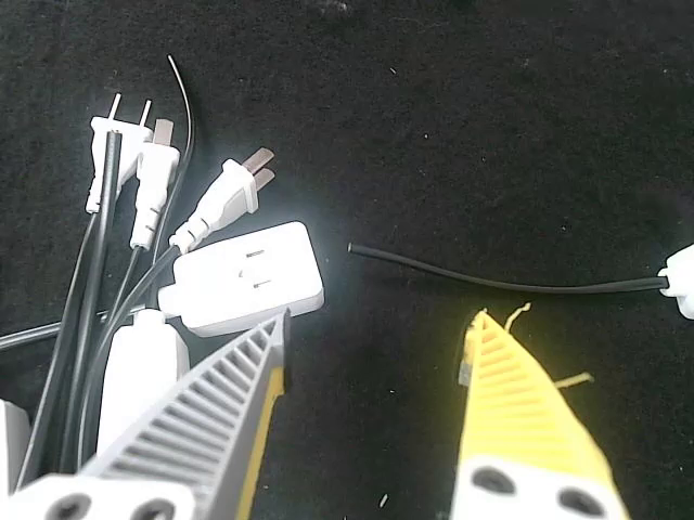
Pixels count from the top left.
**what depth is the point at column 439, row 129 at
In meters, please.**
About 0.24 meters.

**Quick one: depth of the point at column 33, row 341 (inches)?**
About 7 inches.

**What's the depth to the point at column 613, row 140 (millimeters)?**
About 242 millimeters.

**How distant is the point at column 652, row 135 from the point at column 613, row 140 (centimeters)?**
About 2 centimeters.

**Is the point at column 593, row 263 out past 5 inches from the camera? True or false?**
True.

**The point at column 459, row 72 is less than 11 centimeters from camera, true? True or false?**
False.

